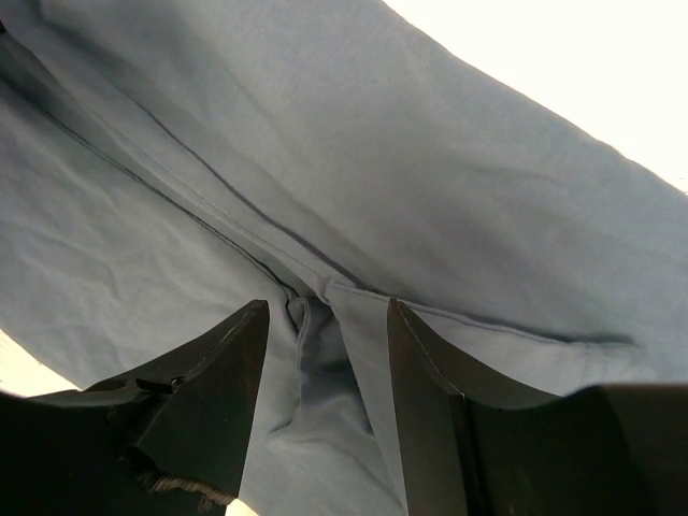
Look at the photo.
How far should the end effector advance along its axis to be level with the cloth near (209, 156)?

6.9 centimetres

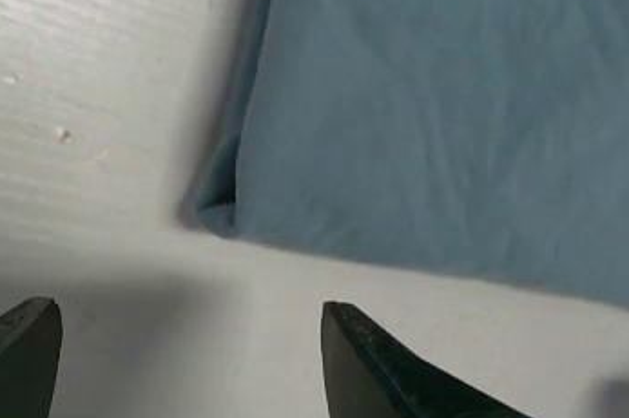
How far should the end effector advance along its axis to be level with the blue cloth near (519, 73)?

7.9 centimetres

